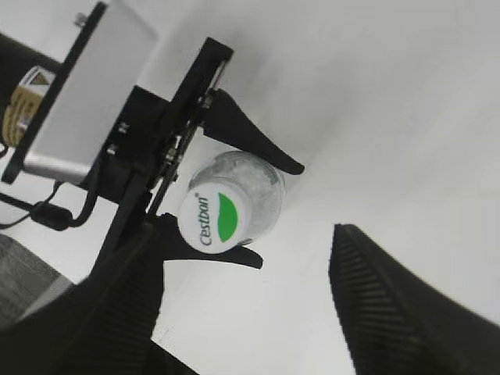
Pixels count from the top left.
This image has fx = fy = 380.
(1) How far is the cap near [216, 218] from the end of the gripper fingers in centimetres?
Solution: 4.6 cm
